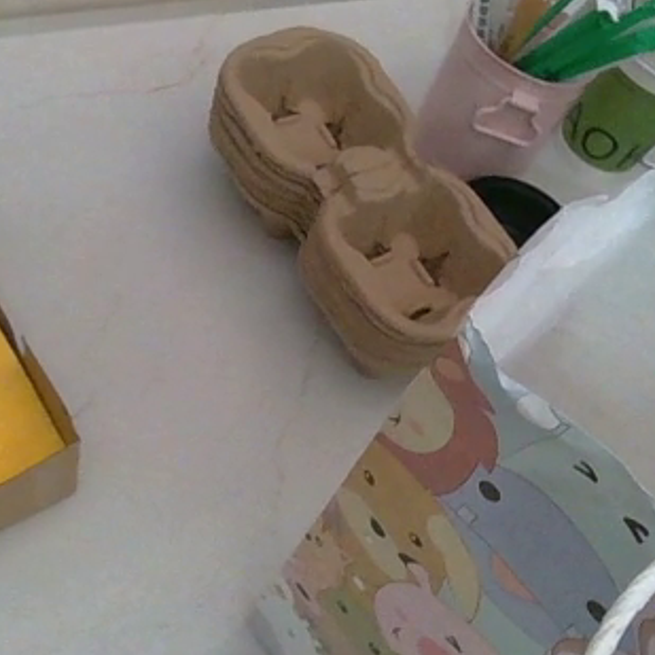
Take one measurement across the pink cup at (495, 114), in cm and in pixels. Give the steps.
True size ≈ 8.4 cm
Opposite edges: (433, 81), (545, 141)
Size in pixels = √((545 - 433)² + (141 - 81)²) = 127 px
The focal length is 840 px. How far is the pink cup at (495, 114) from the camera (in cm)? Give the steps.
Depth = focal length × true size / size in pixels = 840 × 8.4 / 127 = 55.6 cm
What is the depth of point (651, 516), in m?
0.171
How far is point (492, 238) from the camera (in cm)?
46.9
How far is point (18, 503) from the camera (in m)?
0.369
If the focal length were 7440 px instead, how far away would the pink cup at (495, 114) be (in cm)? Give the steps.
Depth = focal length × true size / size in pixels = 7440 × 8.4 / 127 = 492.1 cm
